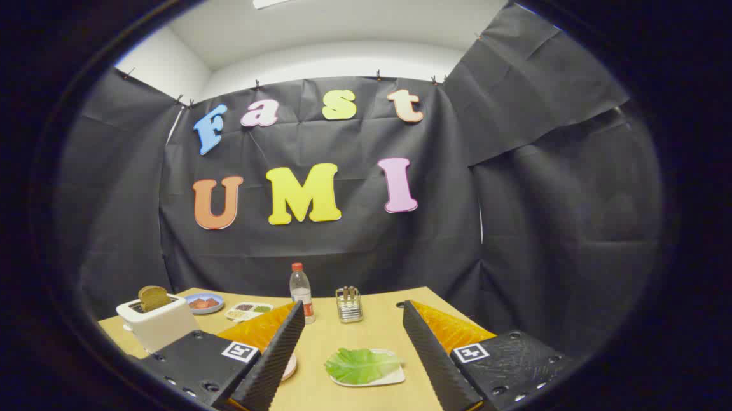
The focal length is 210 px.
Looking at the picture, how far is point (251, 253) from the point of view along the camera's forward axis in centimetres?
85.4

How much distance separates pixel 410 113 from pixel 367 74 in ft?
1.507

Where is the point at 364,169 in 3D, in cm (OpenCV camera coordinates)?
(-0.6, -20.8, 101.1)

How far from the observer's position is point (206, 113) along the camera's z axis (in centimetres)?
90.2

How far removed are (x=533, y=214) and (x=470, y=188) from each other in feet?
1.371

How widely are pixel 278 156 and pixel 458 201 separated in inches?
37.67

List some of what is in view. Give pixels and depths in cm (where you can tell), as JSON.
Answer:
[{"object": "white toaster", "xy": [156, 326]}, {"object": "small white tray", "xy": [395, 378]}, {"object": "green leaf", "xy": [361, 364]}, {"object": "pale round plate", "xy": [291, 366]}, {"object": "divided tray", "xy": [248, 309], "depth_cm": 55.4}, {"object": "blue plate", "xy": [205, 302], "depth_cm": 52.0}]

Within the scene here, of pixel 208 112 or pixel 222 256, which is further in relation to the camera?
pixel 208 112

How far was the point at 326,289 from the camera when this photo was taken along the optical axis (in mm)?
887

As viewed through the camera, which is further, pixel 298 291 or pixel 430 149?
pixel 430 149

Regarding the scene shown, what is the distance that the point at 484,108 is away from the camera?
784mm

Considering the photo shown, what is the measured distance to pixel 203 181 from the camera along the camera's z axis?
85.8 centimetres

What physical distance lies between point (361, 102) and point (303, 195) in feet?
2.326

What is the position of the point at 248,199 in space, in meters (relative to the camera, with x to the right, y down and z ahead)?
(-0.587, -0.041, 0.904)

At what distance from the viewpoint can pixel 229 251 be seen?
0.831m

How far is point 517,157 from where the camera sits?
0.646 meters

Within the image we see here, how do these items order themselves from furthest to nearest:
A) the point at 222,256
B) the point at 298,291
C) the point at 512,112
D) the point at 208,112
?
the point at 208,112 → the point at 222,256 → the point at 512,112 → the point at 298,291

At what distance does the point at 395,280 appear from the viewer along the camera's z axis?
958 mm
